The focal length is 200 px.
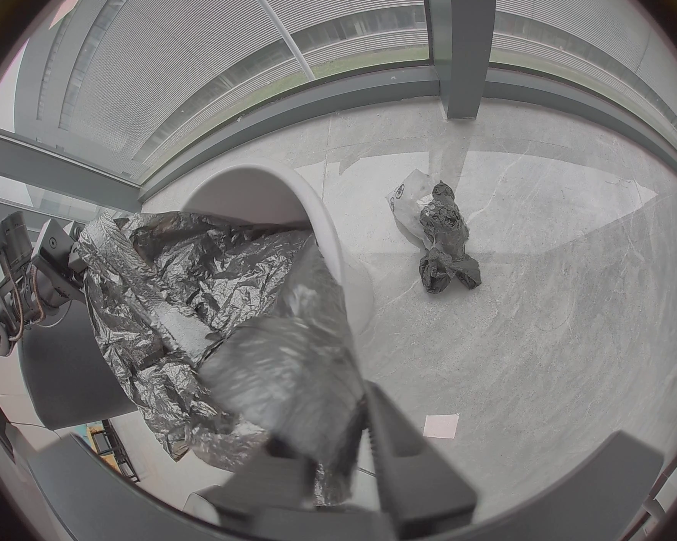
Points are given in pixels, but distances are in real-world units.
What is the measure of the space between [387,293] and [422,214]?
0.139 metres

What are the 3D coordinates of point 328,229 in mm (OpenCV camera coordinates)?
(-5, -22, 108)

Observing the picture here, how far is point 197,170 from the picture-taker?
61.1 centimetres

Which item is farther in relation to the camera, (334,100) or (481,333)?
(334,100)

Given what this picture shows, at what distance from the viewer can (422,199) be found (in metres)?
0.251

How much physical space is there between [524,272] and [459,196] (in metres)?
0.167

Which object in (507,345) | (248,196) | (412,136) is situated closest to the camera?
(248,196)

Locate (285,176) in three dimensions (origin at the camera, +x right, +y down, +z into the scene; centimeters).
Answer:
(-3.5, -6.2, 12.3)

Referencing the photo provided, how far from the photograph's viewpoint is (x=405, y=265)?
0.322m

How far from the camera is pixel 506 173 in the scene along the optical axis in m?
0.275

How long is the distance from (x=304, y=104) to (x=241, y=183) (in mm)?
402

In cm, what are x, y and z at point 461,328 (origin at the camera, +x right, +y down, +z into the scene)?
(19.4, 9.1, 27.7)

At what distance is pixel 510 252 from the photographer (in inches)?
10.33

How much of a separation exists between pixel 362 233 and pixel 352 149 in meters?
0.195

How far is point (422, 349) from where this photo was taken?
0.294m

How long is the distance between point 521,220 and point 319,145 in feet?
1.434

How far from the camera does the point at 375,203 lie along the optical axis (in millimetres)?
356

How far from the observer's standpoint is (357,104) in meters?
0.393

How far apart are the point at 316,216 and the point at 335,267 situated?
3.2 cm

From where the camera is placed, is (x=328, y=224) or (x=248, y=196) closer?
(x=328, y=224)

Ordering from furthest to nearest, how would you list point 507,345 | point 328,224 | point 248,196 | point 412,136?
point 412,136, point 507,345, point 248,196, point 328,224

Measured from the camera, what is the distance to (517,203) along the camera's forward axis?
0.867ft

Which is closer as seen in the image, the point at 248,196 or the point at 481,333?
the point at 248,196
